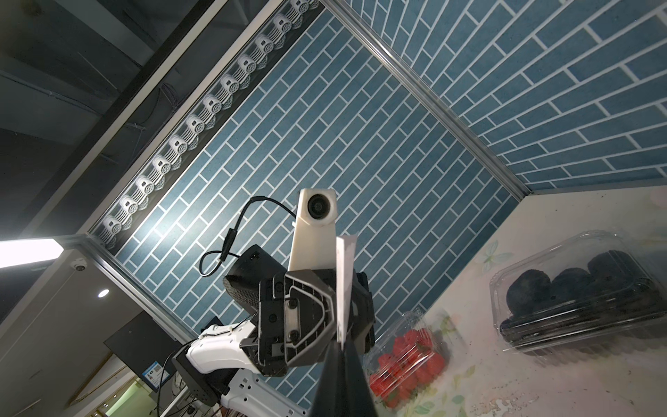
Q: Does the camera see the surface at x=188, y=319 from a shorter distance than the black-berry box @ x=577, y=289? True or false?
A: False.
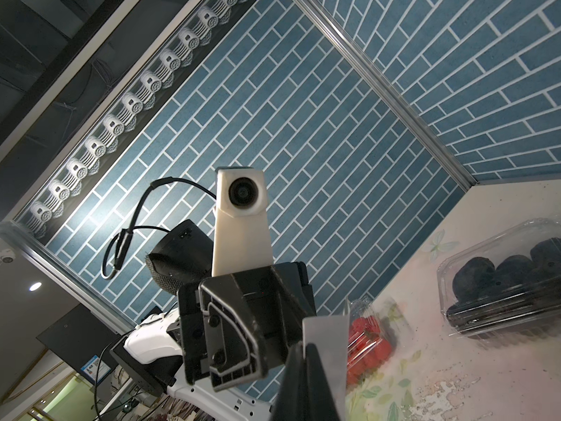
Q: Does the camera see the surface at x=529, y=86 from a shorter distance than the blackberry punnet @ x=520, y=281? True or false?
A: False.
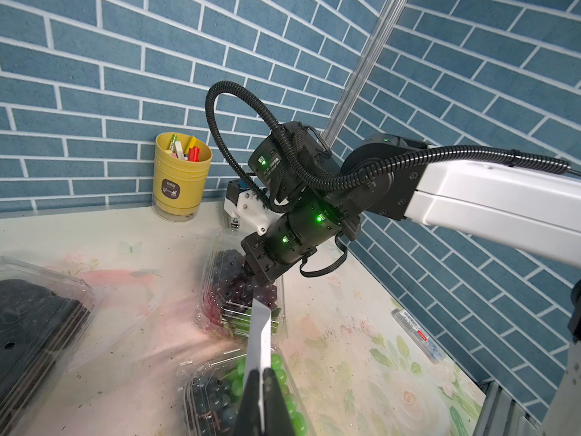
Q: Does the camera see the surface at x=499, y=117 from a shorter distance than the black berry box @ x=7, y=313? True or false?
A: False.
